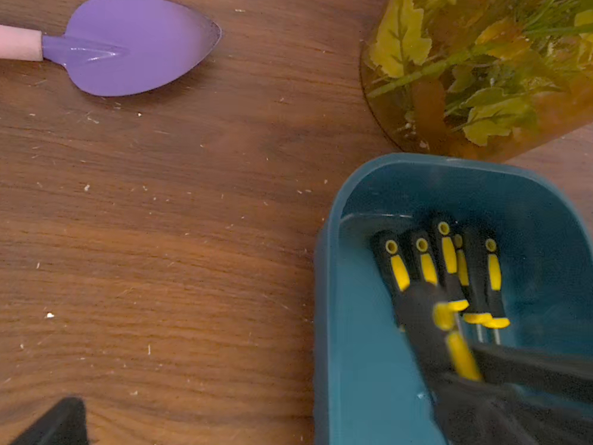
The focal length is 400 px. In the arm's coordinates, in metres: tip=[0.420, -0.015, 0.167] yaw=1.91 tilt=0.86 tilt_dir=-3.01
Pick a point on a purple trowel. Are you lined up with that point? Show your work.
Purple trowel: at (131, 42)
Spot straight below the gripper: (213, 368)
Gap right in the picture ≈ -0.069 m
Gap up in the picture ≈ 0.195 m
Picture right, in the arm's axes = (cos(yaw), sin(yaw)) = (cos(1.91), sin(1.91)) = (-0.333, 0.943)
Picture up, in the arm's axes = (-sin(yaw), cos(yaw)) = (-0.943, -0.333)
Move = gap right * picture right + gap up * picture up = -0.069 * (-0.333, 0.943) + 0.195 * (-0.943, -0.333) = (-0.161, -0.130) m
New position = tip + move = (0.420, -0.015) + (-0.161, -0.130) = (0.259, -0.145) m
Length of the move = sqrt((-0.161)^2 + (-0.130)^2) = 0.207 m
Lined up (within 0.02 m)? 0.207 >= 0.02, so no
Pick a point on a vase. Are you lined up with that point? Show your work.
Vase: at (517, 42)
Spot straight below the gripper: (213, 368)
Gap right in the picture ≈ 0.128 m
Gap up in the picture ≈ 0.143 m
Picture right, in the arm's axes = (cos(yaw), sin(yaw)) = (cos(1.91), sin(1.91)) = (-0.333, 0.943)
Picture up, in the arm's axes = (-sin(yaw), cos(yaw)) = (-0.943, -0.333)
Move = gap right * picture right + gap up * picture up = 0.128 * (-0.333, 0.943) + 0.143 * (-0.943, -0.333) = (-0.177, 0.073) m
New position = tip + move = (0.420, -0.015) + (-0.177, 0.073) = (0.243, 0.058) m
Length of the move = sqrt((-0.177)^2 + 0.073^2) = 0.191 m
Lined up (within 0.02 m)? 0.191 >= 0.02, so no
